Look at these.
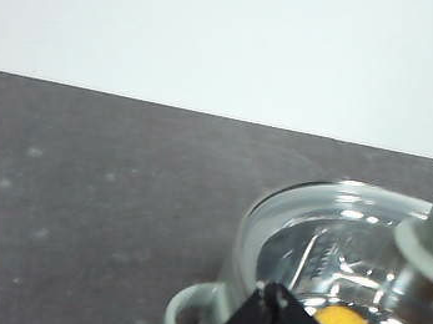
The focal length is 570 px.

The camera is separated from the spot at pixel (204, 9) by 30.5 in.
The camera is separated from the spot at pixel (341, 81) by 33.9 in.
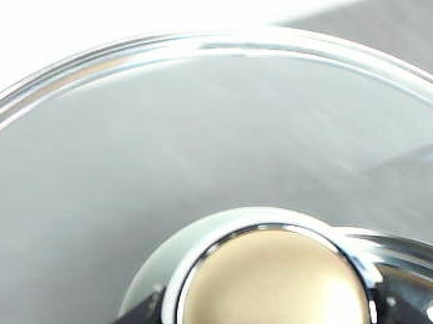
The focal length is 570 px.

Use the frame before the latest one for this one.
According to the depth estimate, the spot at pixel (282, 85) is 33.4 in from the camera.
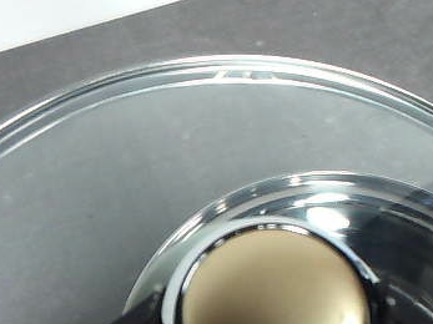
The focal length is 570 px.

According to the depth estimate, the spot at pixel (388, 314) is 4.2 in from the camera.
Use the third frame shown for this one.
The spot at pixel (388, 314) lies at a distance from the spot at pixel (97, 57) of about 25.5 in.
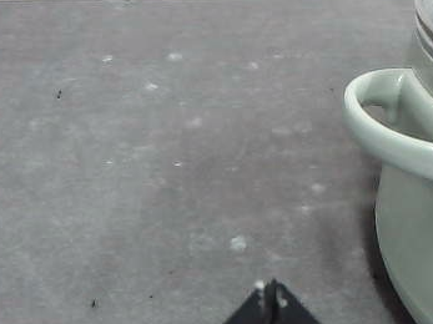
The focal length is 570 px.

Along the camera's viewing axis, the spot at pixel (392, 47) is 22.7 in out.
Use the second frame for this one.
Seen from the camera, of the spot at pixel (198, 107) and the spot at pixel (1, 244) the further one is the spot at pixel (198, 107).
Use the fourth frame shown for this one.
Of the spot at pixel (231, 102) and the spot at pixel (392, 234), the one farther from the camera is the spot at pixel (231, 102).
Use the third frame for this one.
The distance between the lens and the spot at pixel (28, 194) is 19.4 in.
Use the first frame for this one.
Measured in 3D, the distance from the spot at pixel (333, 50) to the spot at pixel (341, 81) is 2.1 in.
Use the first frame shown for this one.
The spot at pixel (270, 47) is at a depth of 32.1 in.
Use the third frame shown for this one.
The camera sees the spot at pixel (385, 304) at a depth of 4.4 in.
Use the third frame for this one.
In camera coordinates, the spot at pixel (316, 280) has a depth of 4.2 in.
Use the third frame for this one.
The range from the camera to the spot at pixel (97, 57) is 28.0 in.
